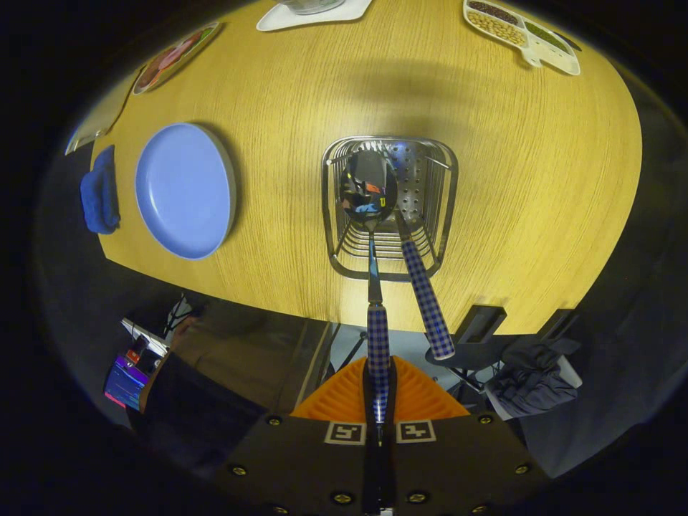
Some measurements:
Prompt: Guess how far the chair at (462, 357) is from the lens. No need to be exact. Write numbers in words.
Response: Seven hundred eighty-nine millimetres.

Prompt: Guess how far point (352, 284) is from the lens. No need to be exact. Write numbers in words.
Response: Three hundred one millimetres.

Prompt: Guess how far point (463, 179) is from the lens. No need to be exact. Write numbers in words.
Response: Two hundred five millimetres.

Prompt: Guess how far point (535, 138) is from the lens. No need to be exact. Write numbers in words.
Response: One hundred fifty-four millimetres.

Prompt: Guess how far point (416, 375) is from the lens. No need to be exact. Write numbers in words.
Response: One hundred one millimetres.

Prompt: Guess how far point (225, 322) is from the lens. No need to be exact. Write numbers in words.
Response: Four hundred forty-five millimetres.

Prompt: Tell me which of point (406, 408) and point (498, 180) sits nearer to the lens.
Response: Point (406, 408).

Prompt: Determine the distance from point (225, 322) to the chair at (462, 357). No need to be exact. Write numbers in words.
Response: Eight hundred sixty-nine millimetres.

